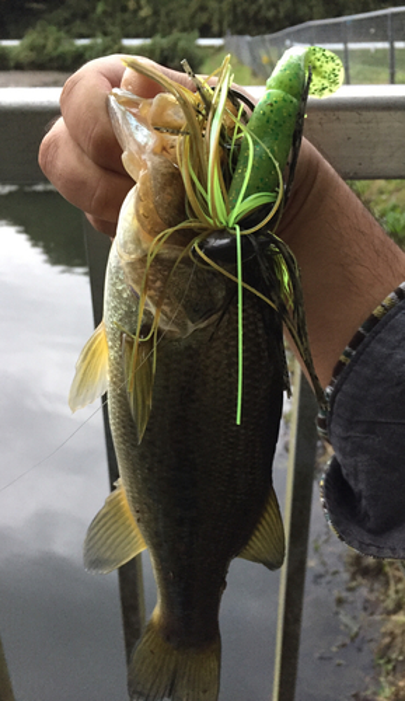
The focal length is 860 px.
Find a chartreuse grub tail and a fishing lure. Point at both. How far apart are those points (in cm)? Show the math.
Chartreuse grub tail: at (282, 117), depth ≈ 33.2 cm
Fishing lure: at (240, 181), depth ≈ 34.1 cm
Gap across the image ≈ 2.8 cm
Depth gap = 34.1 - 33.2 = 0.9 cm
Distance = √(gap across the image² + depth gap²) = √(2.8² + 0.9²) = 2.9 cm
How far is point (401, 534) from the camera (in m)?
0.46
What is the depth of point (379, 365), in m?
0.44
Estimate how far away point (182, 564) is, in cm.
47.9
